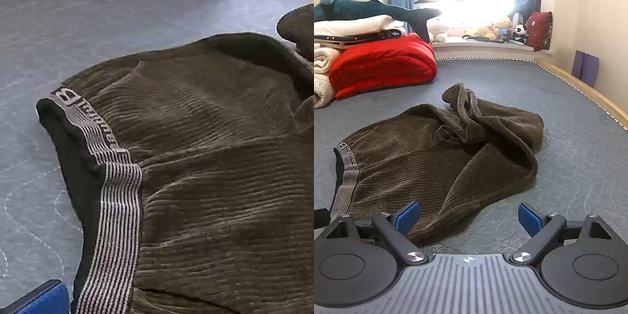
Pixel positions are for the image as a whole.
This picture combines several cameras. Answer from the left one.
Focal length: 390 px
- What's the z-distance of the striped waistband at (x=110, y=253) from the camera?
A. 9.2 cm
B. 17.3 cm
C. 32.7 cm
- C
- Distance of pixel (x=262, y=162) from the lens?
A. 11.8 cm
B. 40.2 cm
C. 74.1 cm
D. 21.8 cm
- B
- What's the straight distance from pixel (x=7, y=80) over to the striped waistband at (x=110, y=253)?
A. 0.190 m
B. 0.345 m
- B
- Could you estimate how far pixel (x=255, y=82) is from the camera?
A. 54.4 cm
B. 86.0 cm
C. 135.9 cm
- A
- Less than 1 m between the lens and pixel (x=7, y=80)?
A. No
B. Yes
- B
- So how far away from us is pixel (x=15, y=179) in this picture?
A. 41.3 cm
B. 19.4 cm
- A
